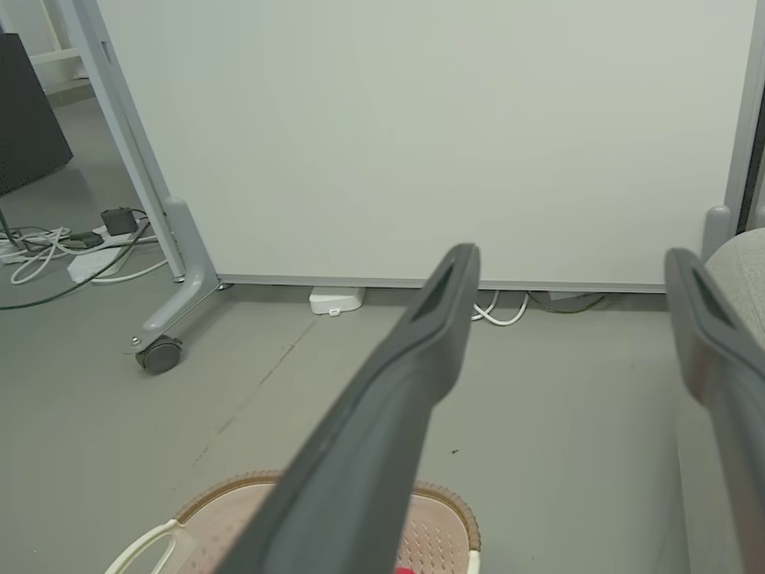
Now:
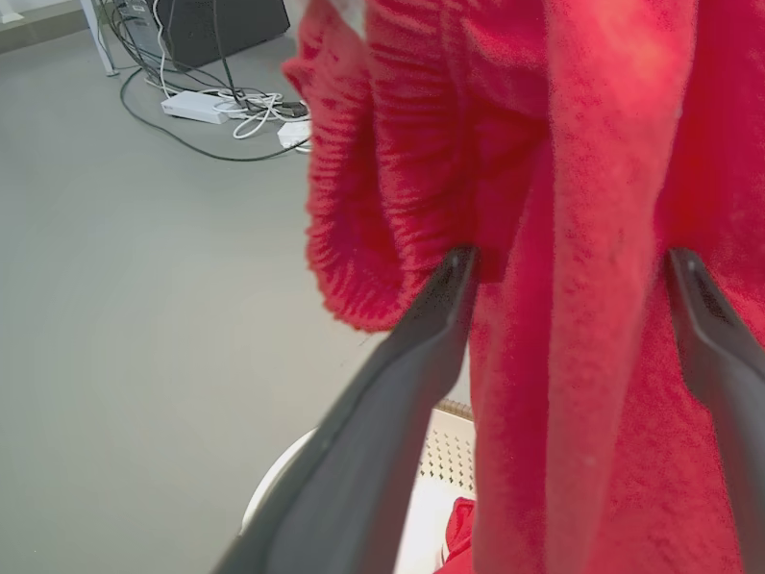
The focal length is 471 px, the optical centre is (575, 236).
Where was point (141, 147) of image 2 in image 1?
out of view
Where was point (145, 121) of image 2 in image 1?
out of view
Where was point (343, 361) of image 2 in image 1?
[176, 484]
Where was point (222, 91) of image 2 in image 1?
out of view
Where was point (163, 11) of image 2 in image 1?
out of view
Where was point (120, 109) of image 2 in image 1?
out of view
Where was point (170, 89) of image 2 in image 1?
out of view
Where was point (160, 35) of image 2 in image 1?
out of view
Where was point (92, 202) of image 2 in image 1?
out of view
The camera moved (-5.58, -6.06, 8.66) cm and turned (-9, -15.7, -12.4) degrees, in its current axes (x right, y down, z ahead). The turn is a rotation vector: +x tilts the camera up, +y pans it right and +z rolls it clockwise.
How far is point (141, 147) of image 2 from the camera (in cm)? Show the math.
Same point in image 1: out of view, so can't triangulate
Depth by eye ≈ 112.7 cm
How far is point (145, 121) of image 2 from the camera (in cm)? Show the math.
Same point in image 1: out of view, so can't triangulate
Depth by eye ≈ 123.6 cm
